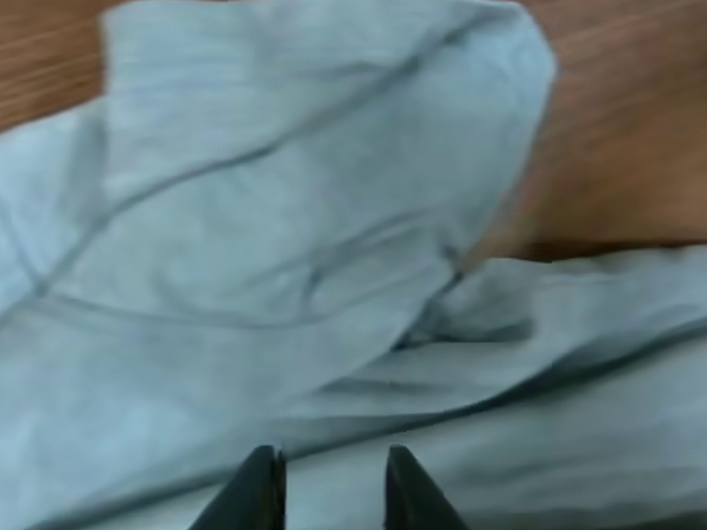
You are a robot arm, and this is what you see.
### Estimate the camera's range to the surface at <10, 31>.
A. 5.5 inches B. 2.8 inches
A

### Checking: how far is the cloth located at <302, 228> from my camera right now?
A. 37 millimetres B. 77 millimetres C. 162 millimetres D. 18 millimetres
C

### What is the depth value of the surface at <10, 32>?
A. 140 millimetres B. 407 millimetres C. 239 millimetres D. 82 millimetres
A

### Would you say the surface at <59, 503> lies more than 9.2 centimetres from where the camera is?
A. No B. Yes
B

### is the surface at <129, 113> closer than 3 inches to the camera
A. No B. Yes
A

